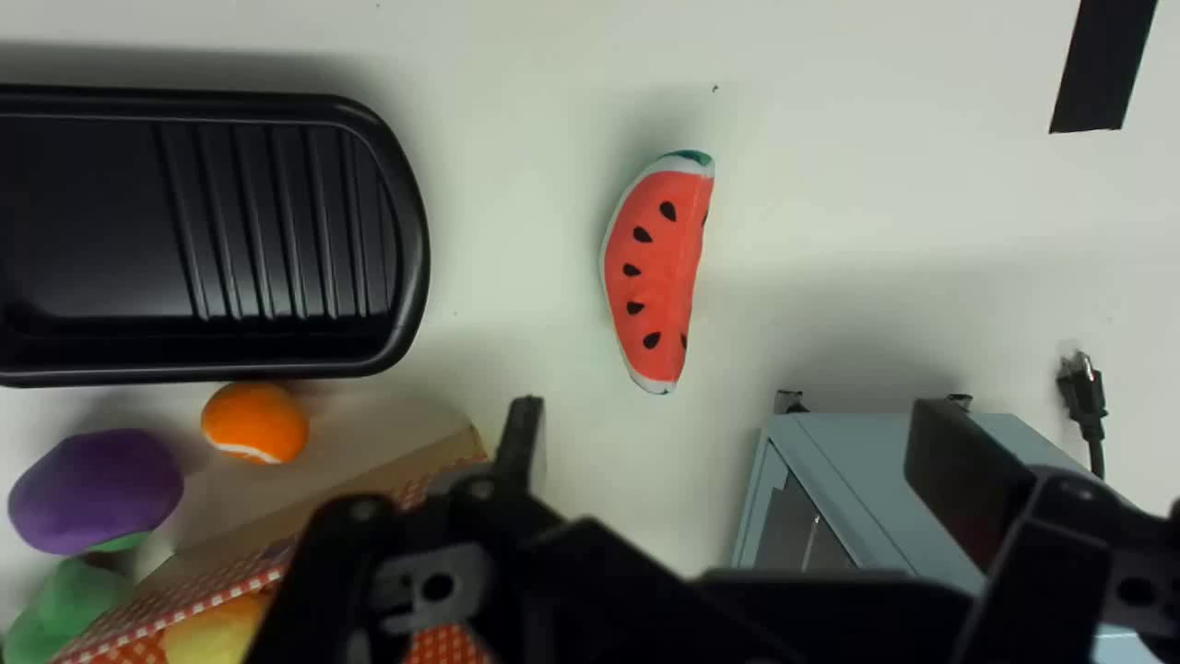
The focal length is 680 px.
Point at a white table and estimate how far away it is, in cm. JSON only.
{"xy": [516, 111], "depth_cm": 36.8}
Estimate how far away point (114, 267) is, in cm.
36.8
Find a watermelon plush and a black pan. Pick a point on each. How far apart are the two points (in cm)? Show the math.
Watermelon plush: at (654, 268), depth: about 37.3 cm
Black pan: at (277, 241), depth: about 37.3 cm
Gap across the image: about 20.9 cm
Depth gap = 37.3 - 37.3 = 0.0 cm
Straight-line distance = sqrt(gap across the image^2 + depth gap^2) = sqrt(20.9^2 + 0.0^2) = 20.9 cm
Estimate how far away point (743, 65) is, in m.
0.376
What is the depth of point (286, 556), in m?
0.354
